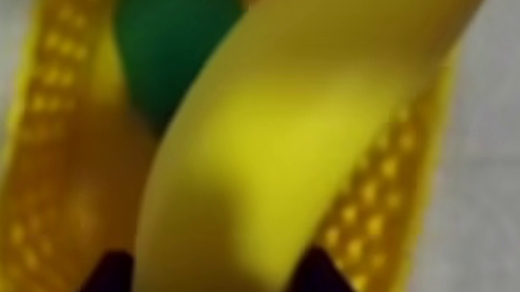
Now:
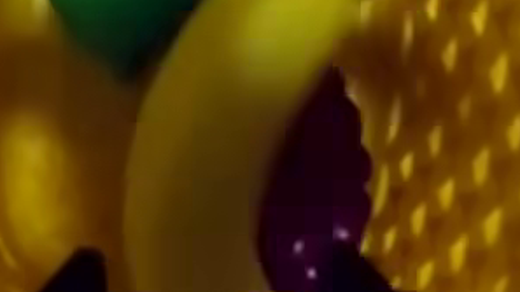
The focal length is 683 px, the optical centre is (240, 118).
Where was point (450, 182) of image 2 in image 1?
[354, 208]
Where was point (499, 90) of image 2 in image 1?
[382, 142]
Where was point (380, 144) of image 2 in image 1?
hidden
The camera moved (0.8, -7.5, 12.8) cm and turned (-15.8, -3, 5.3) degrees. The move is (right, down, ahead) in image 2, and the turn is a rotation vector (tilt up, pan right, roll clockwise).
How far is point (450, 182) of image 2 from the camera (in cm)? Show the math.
Match in image 1: (354, 208)
Lens distortion: too large to triangulate
Estimated depth ≈ 20.8 cm
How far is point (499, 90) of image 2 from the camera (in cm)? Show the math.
Match in image 1: (382, 142)
Lens distortion: too large to triangulate
Estimated depth ≈ 18.6 cm
